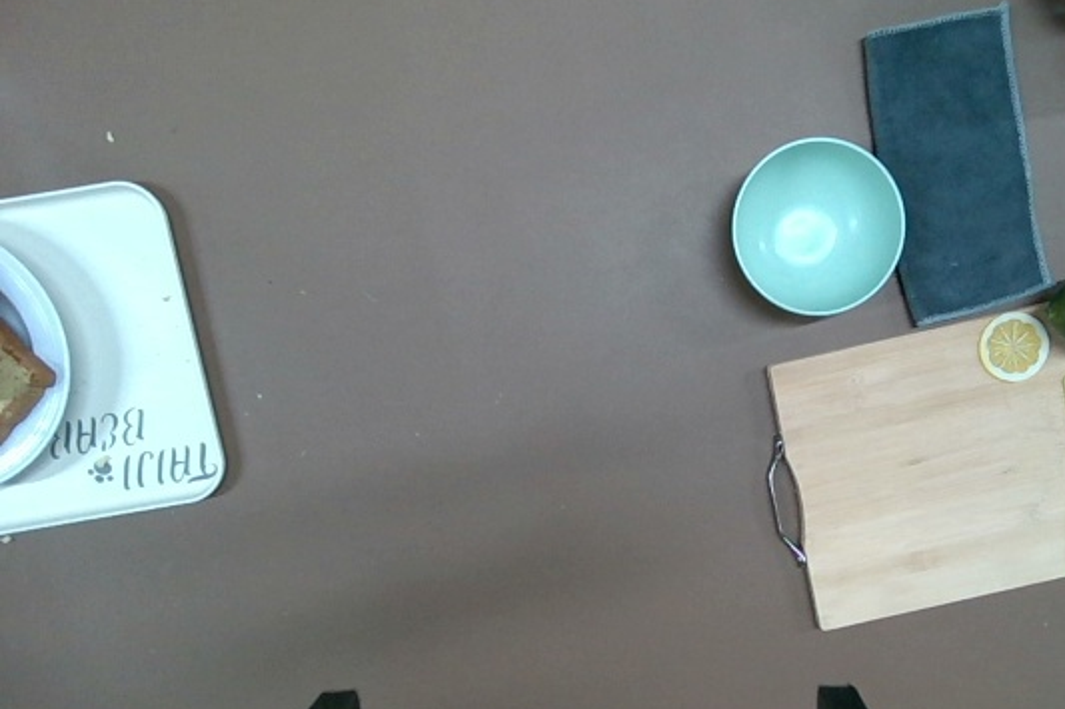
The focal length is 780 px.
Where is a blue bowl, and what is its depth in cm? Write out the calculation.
Pixel: (820, 214)
Edge pixels: (818, 138), (818, 314)
Apparent size = 314 - 138 = 176 px
Actual size ≈ 13.4 cm
Distance = focal length × actual size / apparent size = 780 × 13.4 / 176 = 59.4 cm
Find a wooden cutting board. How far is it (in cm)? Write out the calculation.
Pixel: (934, 476)
Edge pixels: (953, 326), (1010, 587)
Apparent size = √((1010 - 953)² + (587 - 326)²) = 267 px
Actual size ≈ 23.4 cm
Distance = focal length × actual size / apparent size = 780 × 23.4 / 267 = 68.4 cm
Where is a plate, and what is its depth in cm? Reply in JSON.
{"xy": [28, 310], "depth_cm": 61.8}
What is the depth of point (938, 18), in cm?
61.7
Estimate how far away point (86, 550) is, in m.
0.652
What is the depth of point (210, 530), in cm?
65.3
